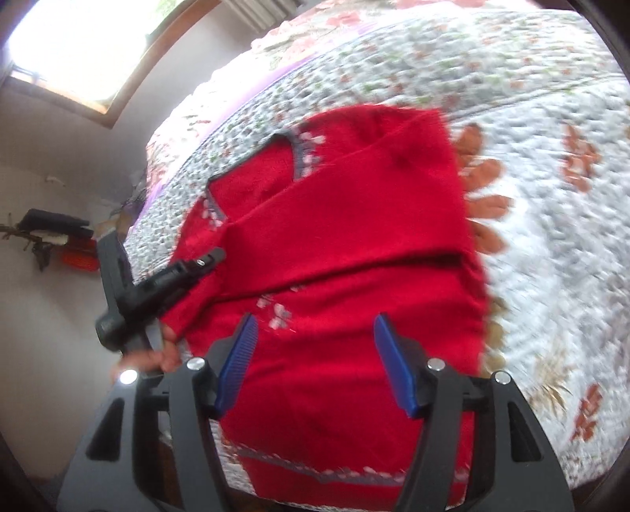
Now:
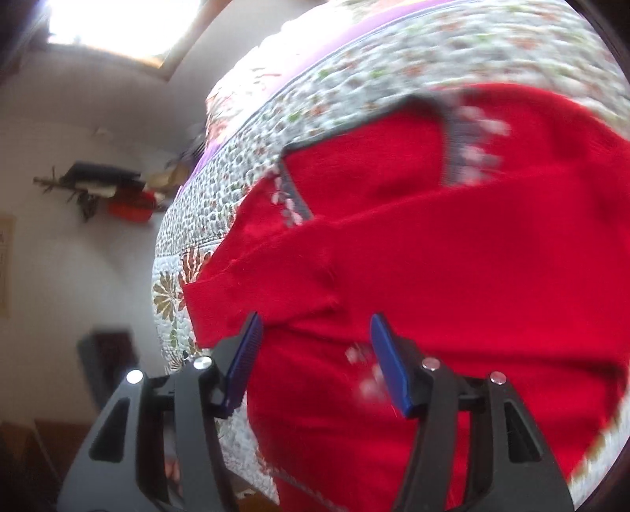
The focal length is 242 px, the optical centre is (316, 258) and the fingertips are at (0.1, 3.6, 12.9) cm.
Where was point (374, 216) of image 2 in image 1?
[259, 210]
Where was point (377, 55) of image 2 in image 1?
[260, 111]
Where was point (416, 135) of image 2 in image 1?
[280, 156]
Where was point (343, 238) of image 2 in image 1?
[244, 229]
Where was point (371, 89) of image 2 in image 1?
[256, 134]
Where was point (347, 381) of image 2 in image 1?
[263, 325]
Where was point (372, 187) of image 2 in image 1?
[259, 193]
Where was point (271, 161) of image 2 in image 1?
[200, 190]
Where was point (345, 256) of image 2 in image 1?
[247, 239]
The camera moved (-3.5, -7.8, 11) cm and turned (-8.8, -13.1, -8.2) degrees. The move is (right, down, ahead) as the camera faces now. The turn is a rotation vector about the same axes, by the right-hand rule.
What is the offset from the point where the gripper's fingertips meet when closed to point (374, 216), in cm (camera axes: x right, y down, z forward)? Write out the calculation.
In image 1: (259, 210)
Lens distortion: small
Without the rotation = (259, 210) rotated by (8.8, 13.1, 8.2) degrees = (324, 168)
Parallax in x = 324 − 374 = -50 px
Pixels from centre = 324 − 316 = 8 px
Depth = (focal length × move right − pixels from centre × move ahead) / parallax = (242 × (-3.5) − 8 × 11) / (-50) = (-847 − 88) / (-50) = -935 / (-50) = 18.7 cm
Right of the camera = (x − centre x) × depth / focal length = (374 − 316) × 18.7 / 242 = 4.5 cm
Down from the camera = (y − centre y) × depth / focal length = (216 − 258) × 18.7 / 242 = -3.2 cm
Offset = (right, down, depth) − fingertips = (4.5, -3.2, 18.7) − (0.1, 3.6, 12.9) = (4.4, -6.8, 5.8) cm
Would closing now pinch that exact spot? no
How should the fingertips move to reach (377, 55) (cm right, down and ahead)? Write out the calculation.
In image 1: (260, 111)
Lens distortion: too large to triangulate
Estimated depth ≈ 14.7 cm
Right of the camera ≈ 5.2 cm
Down from the camera ≈ -17.3 cm
Offset = (right, down, depth) − fingertips = (5.2, -17.3, 14.7) − (0.1, 3.6, 12.9) = (5.1, -20.9, 1.8) cm
Would closing now pinch that exact spot? no
